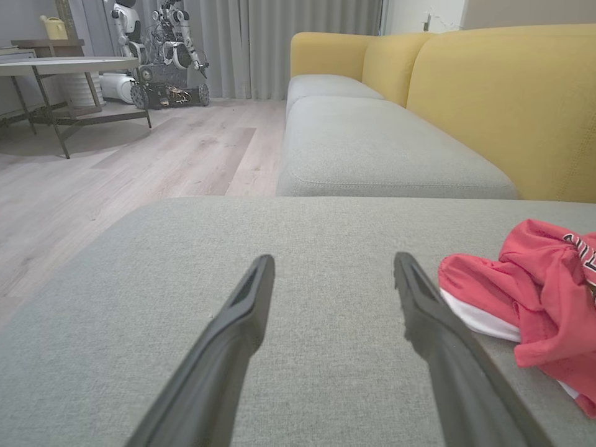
**Find the distance between the spot at [444, 138] and the camera. (in cm)**
88.6 centimetres

**Compute the depth of the spot at [365, 351] in camera coordinates. (in cm)**
23.1 centimetres

**What is the depth value of the spot at [246, 352] (cm)?**
8.1 centimetres

**is the spot at [249, 243] more distant from the lens than the spot at [189, 372]**
yes

